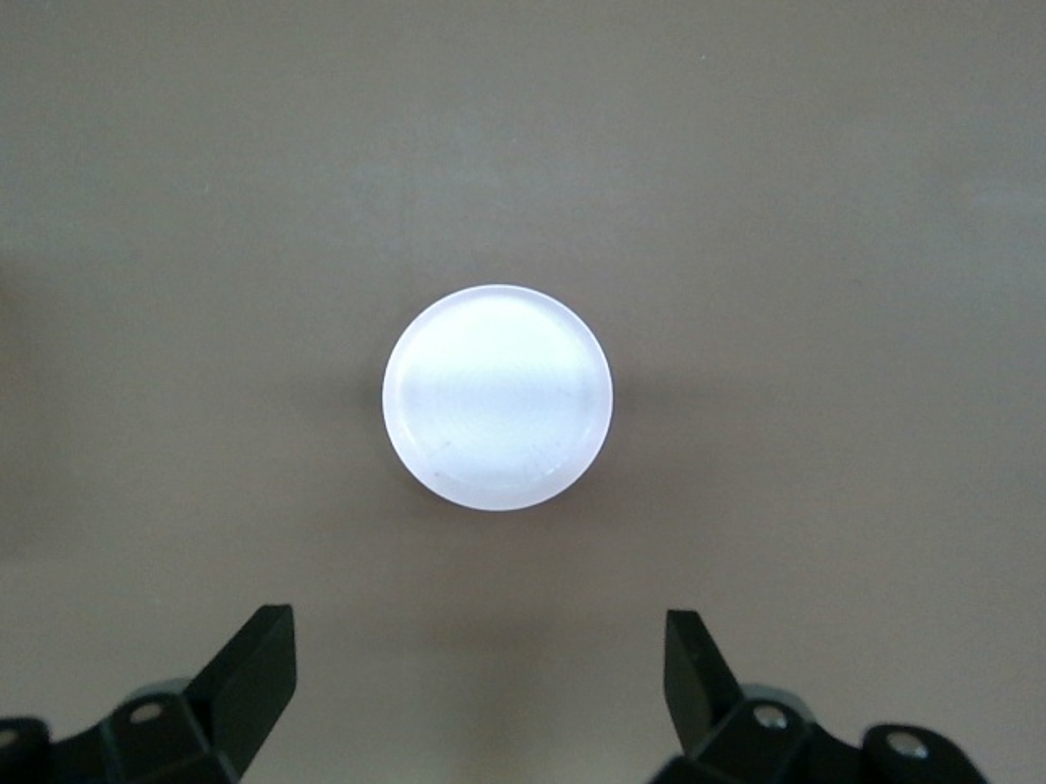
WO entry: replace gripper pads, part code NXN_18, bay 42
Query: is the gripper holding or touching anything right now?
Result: no, nothing
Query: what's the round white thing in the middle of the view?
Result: a white disc, maybe a plate or lid
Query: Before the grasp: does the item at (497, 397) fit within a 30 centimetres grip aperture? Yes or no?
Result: yes
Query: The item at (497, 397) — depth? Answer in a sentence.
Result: The image puts the item at (497, 397) at a depth of 52.6 centimetres.
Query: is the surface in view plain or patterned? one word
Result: Plain
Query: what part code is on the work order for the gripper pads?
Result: NXN_18
